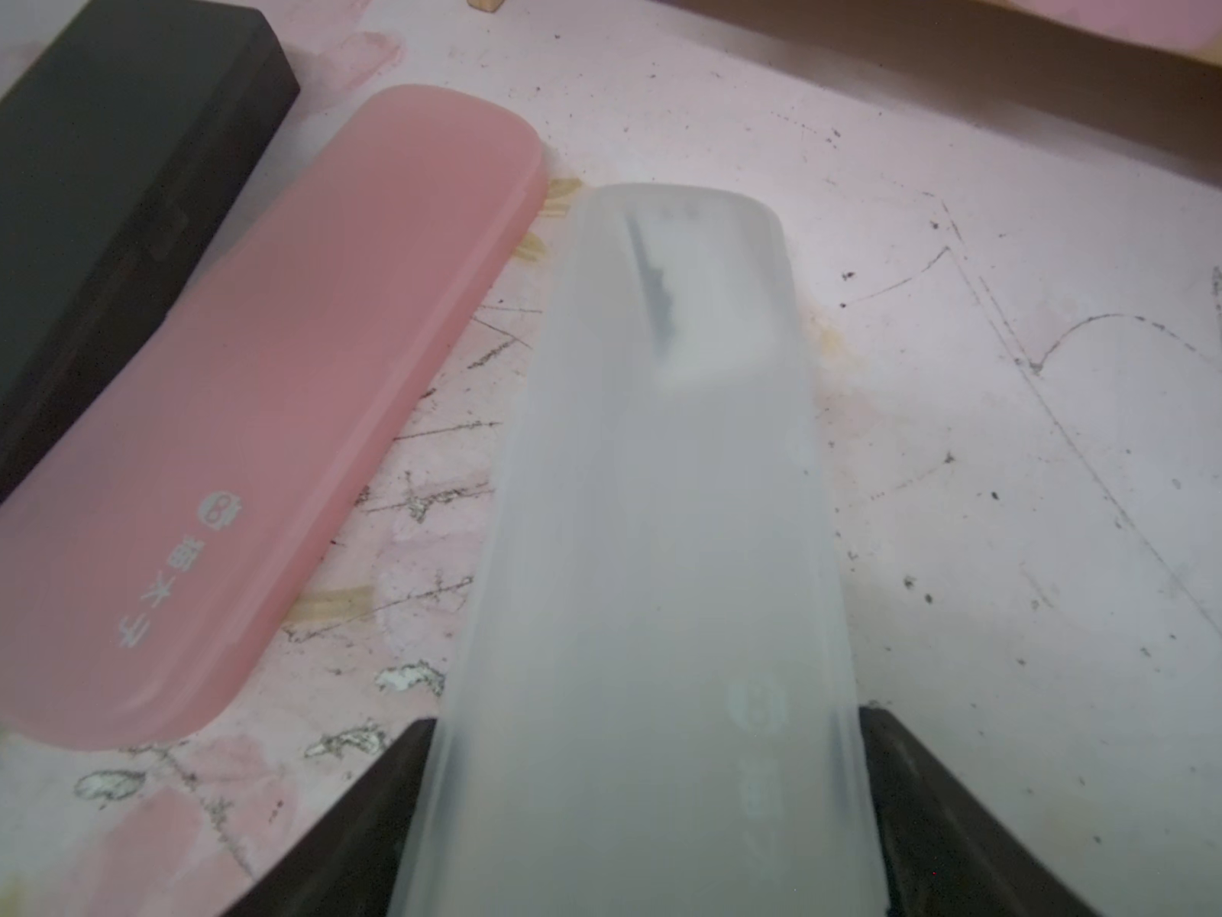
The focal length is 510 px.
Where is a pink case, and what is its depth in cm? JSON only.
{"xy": [108, 606], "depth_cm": 12.4}
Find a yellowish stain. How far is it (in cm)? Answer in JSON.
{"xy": [337, 603], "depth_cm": 14.5}
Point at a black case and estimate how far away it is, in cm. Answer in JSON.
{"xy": [72, 208], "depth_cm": 16.1}
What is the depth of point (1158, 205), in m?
0.216
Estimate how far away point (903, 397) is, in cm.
17.7
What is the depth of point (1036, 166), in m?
0.223
